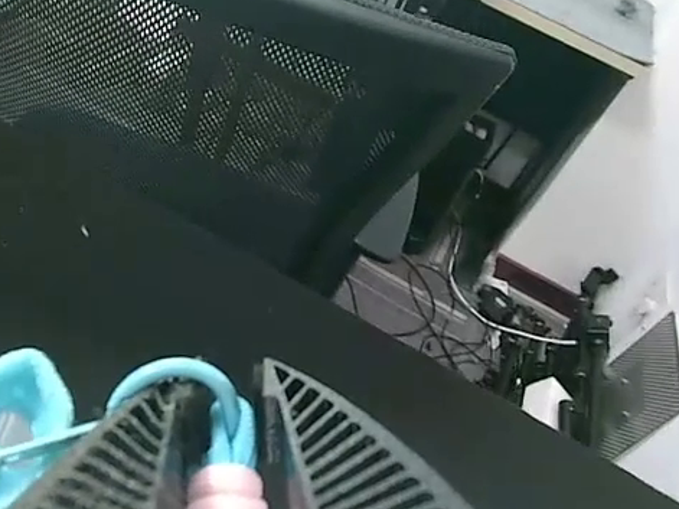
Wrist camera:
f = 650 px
Q: Along the viewing direction, how far away is the spot at (384,341)?
A: 16.9 in, roughly.
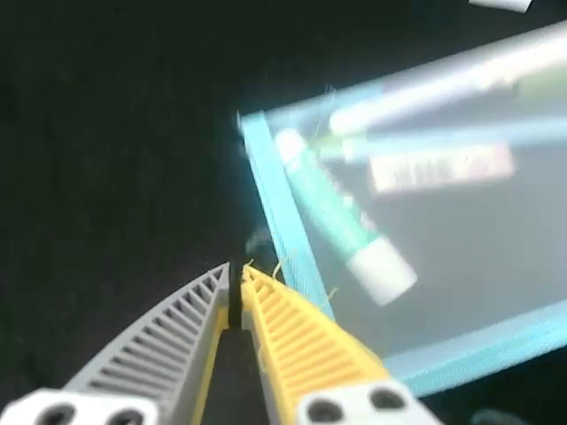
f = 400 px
Q: Along the viewing direction, how far away is the spot at (55,141)?
A: 7.9 in, roughly.
